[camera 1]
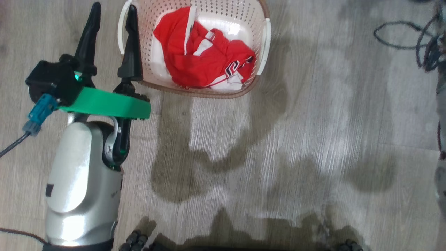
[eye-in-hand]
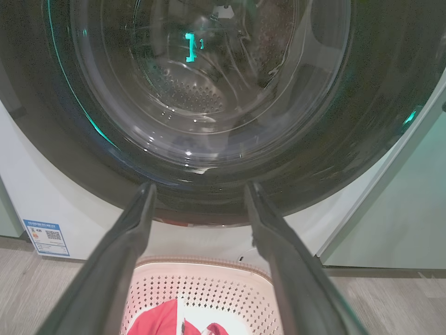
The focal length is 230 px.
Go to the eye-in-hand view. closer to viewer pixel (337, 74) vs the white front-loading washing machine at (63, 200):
Pixel (337, 74)
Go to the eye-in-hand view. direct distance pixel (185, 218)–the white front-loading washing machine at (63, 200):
22 cm
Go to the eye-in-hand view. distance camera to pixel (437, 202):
45 cm
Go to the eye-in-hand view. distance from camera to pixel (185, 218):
35 cm
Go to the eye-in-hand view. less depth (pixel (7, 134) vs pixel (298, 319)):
Pixel (298, 319)
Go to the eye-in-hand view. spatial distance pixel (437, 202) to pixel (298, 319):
55 cm
